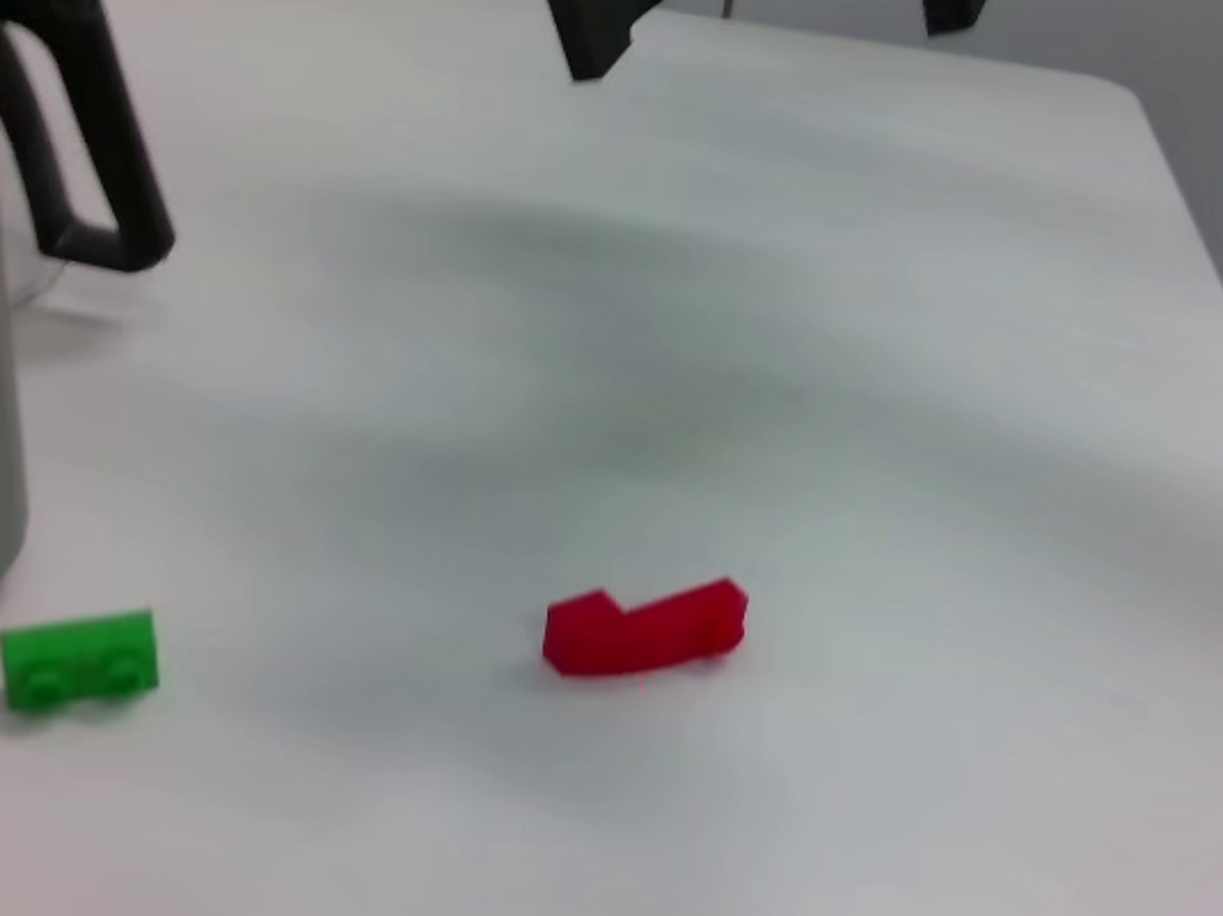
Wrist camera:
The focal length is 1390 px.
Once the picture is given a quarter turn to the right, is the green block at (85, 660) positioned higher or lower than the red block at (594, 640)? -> Higher
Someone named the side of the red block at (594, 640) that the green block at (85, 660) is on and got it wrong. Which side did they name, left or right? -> Right
